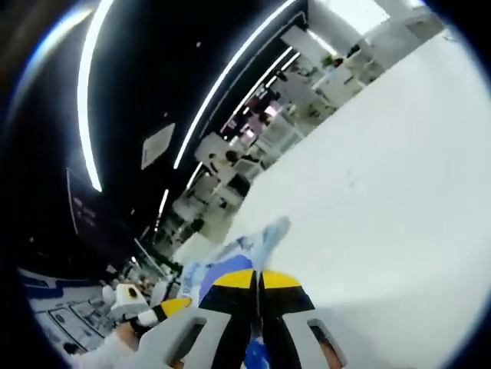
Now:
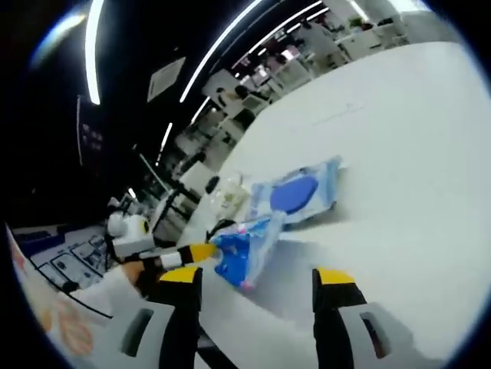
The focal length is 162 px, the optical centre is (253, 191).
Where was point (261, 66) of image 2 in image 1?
[247, 125]
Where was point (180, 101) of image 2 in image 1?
[174, 168]
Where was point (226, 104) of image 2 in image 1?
[218, 170]
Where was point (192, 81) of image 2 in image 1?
[184, 146]
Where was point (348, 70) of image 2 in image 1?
[335, 122]
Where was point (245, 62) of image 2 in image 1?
[232, 125]
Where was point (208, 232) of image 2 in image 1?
hidden
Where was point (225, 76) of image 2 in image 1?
[215, 139]
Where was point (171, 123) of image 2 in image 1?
[167, 190]
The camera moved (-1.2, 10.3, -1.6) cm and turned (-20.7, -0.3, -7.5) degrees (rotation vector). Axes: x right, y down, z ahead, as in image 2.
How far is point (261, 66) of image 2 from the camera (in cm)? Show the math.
In image 1: (247, 125)
Lens distortion: too large to triangulate
Depth ≈ 266.9 cm
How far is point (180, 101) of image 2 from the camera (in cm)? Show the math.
In image 1: (174, 168)
Lens distortion: too large to triangulate
Depth ≈ 409.1 cm
